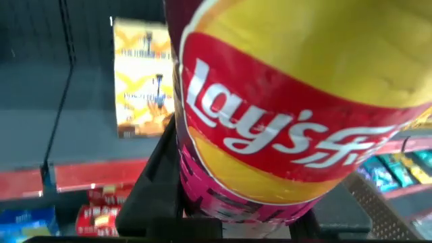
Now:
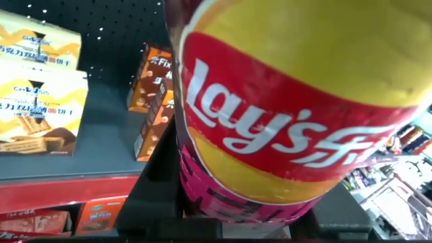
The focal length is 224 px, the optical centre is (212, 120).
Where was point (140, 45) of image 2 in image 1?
hidden
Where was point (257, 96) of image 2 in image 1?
on the gripper
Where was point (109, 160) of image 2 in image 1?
hidden
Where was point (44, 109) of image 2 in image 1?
[164, 96]
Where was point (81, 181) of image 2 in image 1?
hidden
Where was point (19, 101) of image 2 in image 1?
[148, 91]
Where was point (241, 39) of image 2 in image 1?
moved
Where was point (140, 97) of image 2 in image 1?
hidden
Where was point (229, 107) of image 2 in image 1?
moved
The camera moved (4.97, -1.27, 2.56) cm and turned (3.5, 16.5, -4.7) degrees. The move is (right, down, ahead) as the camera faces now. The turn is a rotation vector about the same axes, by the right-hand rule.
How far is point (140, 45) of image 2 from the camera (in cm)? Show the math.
In image 1: hidden, so can't triangulate
Depth ~ 53.5 cm
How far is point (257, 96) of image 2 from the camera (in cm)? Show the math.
In image 1: it moves with the camera, so can't triangulate
Depth ~ 4.5 cm
